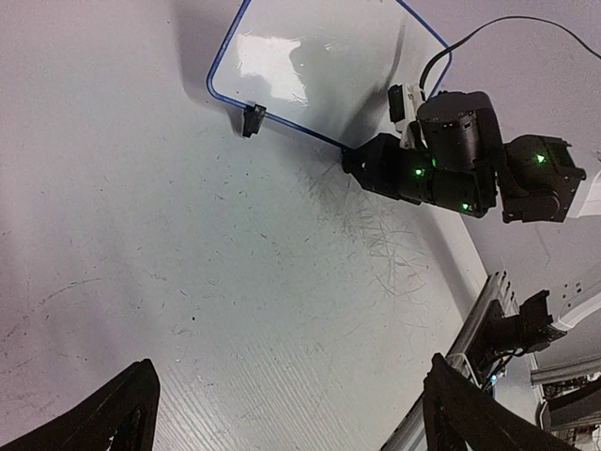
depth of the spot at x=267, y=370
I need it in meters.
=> 0.263 meters
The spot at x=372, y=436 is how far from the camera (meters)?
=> 0.293 meters
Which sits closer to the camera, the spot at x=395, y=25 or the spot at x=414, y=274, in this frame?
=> The spot at x=395, y=25
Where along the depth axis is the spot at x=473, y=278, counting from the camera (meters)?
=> 0.562 meters
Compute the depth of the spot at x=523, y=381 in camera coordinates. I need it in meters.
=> 0.547 meters
